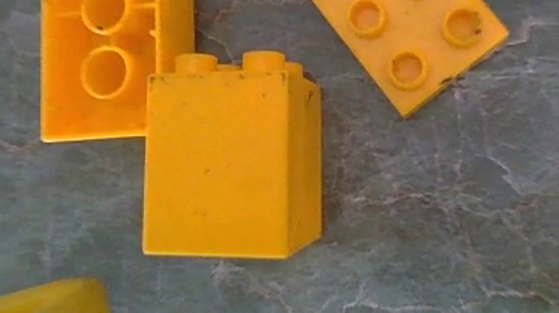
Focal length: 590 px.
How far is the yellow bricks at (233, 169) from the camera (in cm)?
12.4
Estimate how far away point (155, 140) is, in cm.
12.5
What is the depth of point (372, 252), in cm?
14.5
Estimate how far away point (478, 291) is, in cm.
14.0
